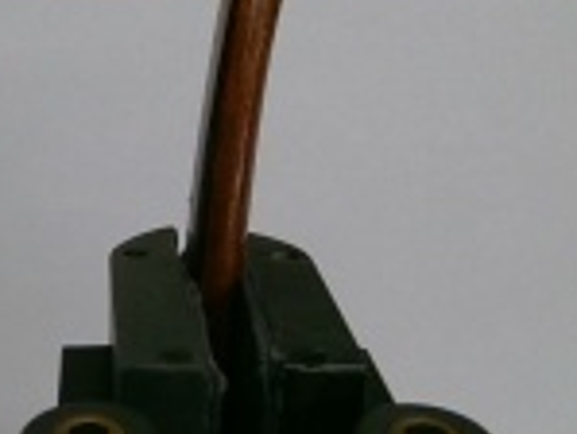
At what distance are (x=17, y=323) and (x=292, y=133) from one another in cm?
11.6

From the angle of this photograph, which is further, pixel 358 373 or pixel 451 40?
pixel 451 40

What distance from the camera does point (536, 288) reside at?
0.939 feet

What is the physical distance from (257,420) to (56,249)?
6.19 inches

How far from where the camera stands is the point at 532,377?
0.872 feet

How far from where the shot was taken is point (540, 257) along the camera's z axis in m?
0.295

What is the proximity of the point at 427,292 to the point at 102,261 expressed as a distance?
101 mm

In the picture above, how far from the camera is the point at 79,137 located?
25.2cm

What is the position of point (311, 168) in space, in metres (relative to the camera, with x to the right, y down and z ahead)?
(0.006, -0.015, 0.280)

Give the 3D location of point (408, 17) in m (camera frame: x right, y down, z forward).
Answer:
(0.043, -0.075, 0.342)

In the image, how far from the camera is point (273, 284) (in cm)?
9.8

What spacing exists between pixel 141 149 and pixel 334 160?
65 mm

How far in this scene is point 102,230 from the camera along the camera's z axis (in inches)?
9.33

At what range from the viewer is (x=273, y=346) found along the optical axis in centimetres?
8.5

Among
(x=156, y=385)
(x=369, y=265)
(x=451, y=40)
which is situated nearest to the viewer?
(x=156, y=385)

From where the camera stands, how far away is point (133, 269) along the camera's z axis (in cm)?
10.1

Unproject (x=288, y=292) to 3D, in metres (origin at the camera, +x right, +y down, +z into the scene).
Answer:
(0.000, 0.009, 0.096)

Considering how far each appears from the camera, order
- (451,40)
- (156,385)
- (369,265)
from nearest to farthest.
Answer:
(156,385), (369,265), (451,40)

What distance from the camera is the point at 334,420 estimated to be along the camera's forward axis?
0.272 ft

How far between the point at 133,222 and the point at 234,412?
0.156m

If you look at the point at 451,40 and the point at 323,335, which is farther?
the point at 451,40

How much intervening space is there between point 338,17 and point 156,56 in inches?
3.08
